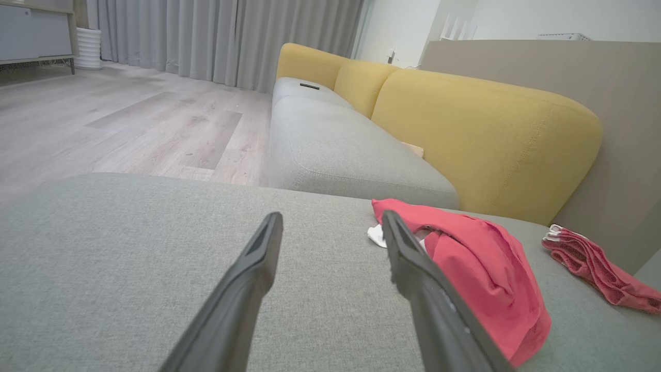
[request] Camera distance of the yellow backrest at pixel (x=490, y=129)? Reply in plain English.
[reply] In camera coordinates, the yellow backrest at pixel (x=490, y=129) has a depth of 77.2 cm.
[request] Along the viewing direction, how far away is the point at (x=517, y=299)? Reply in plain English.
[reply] The distance between the camera and the point at (x=517, y=299) comes out to 25.0 cm.
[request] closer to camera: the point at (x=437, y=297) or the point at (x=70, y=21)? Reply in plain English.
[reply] Between the point at (x=70, y=21) and the point at (x=437, y=297), the nearer to the camera turns out to be the point at (x=437, y=297).
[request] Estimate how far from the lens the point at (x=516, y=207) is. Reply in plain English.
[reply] The point at (x=516, y=207) sits 75.7 cm from the camera.
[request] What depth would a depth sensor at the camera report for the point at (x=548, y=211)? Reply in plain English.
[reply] The point at (x=548, y=211) has a depth from the camera of 79.2 cm.
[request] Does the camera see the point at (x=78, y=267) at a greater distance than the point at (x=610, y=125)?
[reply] No
